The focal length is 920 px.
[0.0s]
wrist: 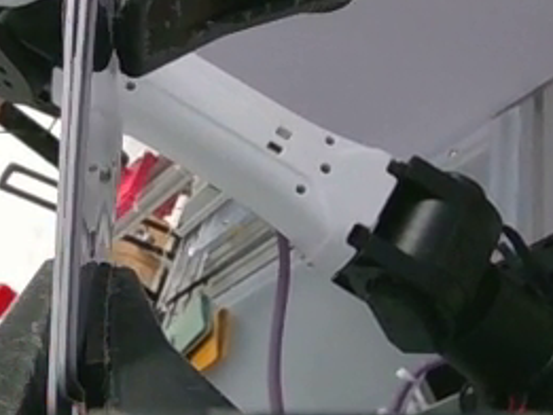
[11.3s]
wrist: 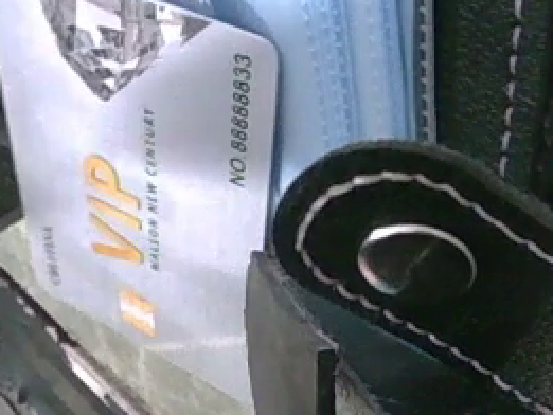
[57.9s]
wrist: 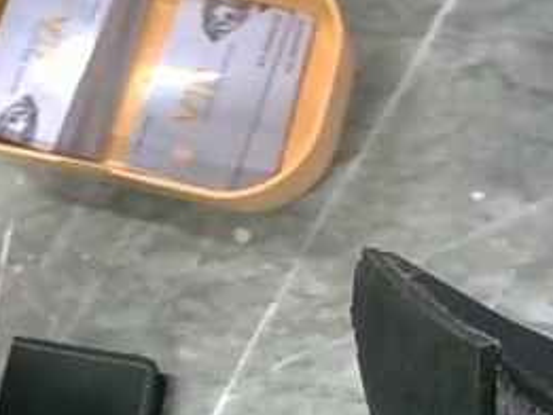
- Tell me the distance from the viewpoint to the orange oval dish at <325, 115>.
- about 36.1 centimetres
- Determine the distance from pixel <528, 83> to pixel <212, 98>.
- about 13.0 centimetres
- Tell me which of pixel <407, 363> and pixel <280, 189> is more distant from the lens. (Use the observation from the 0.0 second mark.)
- pixel <407, 363>
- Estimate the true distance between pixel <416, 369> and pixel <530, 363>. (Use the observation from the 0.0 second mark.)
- about 13.0 centimetres
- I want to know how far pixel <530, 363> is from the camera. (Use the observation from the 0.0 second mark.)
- about 55.4 centimetres
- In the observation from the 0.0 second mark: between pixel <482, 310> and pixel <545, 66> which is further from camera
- pixel <545, 66>
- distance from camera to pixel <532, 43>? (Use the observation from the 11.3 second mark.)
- about 9.4 centimetres
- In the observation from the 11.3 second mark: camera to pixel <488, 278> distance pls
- about 10.6 centimetres
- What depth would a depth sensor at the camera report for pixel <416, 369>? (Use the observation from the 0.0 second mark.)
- about 67.3 centimetres
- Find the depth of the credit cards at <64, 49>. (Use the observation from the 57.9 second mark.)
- about 41.3 centimetres
